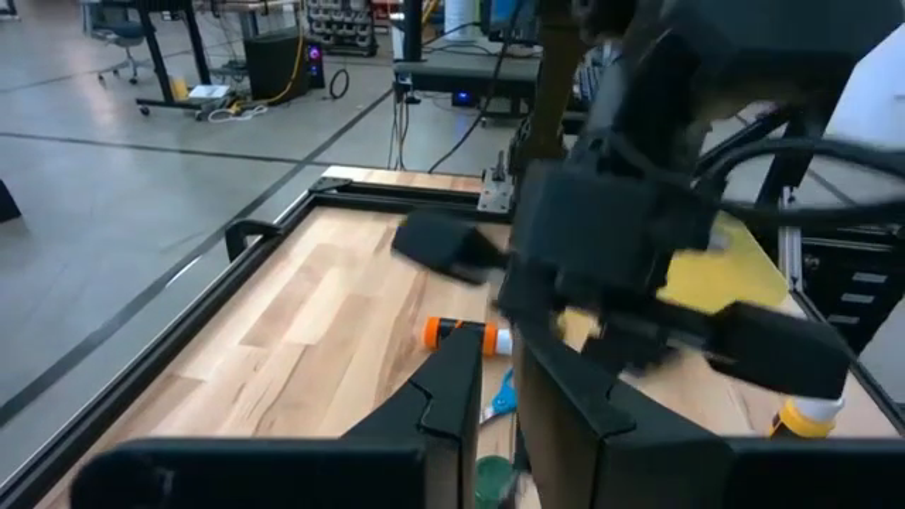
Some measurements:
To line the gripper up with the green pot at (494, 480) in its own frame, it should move 1.2cm right and 16.6cm down.
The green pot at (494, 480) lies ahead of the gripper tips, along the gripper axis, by 11.8cm.
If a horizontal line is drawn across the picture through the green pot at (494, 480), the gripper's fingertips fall above it.
